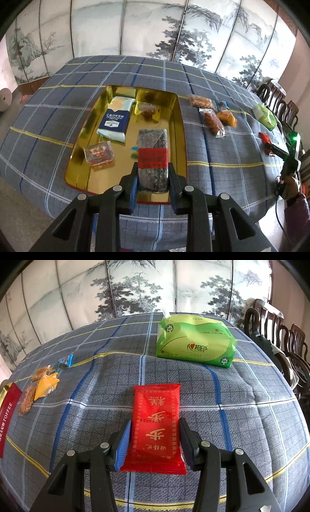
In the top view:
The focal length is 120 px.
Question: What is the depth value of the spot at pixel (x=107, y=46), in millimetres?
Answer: 811 mm

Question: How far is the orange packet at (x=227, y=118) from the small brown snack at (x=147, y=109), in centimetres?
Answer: 23.6 cm

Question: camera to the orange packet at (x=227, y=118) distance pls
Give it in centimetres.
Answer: 30.0 cm

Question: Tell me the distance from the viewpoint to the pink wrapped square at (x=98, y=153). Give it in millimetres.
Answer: 182 mm

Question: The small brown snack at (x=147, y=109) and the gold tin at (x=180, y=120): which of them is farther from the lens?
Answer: the small brown snack

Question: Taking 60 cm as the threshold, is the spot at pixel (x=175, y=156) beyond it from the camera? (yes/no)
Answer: no

